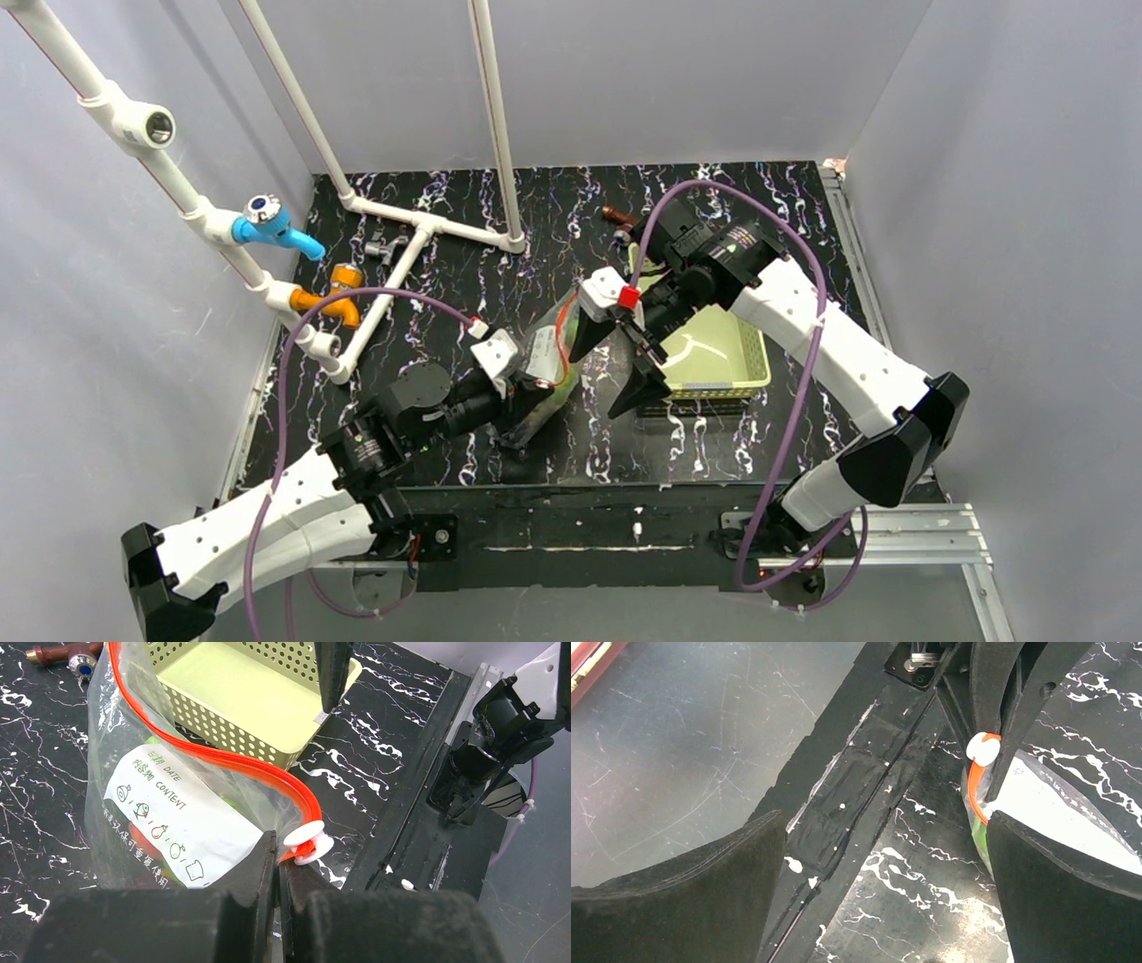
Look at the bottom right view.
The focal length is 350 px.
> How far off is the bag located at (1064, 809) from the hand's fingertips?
0.134 metres
